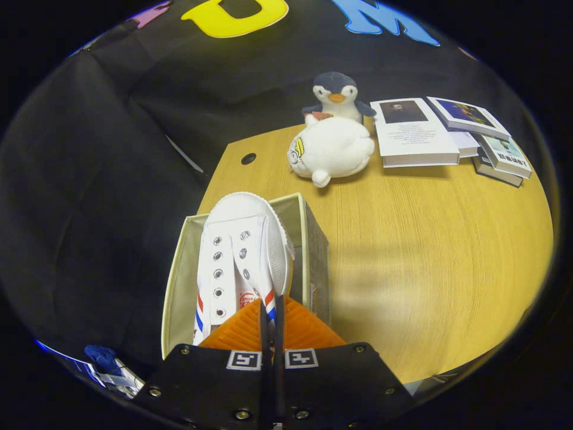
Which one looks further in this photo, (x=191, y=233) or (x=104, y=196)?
(x=104, y=196)

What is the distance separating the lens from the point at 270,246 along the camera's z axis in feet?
0.484

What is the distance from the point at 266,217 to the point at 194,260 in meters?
0.182

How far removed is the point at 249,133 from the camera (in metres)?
0.753

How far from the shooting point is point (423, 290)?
24.5 cm

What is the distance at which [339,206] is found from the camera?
399 mm

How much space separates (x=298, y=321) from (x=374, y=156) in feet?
1.487

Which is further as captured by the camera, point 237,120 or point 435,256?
point 237,120

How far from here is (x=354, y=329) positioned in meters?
0.258

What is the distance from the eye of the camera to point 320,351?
6.6 centimetres

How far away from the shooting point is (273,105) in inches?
24.17

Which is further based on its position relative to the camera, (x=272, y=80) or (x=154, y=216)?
(x=154, y=216)

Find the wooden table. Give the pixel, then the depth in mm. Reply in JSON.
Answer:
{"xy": [421, 269], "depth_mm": 266}

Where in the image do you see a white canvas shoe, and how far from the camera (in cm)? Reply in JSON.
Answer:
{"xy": [236, 251], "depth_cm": 15.6}

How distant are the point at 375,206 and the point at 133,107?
3.427ft

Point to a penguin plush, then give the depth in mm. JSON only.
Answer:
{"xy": [336, 95], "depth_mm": 351}

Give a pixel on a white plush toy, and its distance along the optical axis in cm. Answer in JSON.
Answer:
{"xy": [332, 152], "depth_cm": 36.2}

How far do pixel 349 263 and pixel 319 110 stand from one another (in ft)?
1.368

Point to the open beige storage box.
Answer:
[315, 254]

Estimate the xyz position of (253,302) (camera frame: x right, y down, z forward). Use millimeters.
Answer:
(-23, 71, 125)

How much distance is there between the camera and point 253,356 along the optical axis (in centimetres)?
6.2

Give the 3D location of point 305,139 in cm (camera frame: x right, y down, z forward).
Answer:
(4.3, -18.4, 38.8)
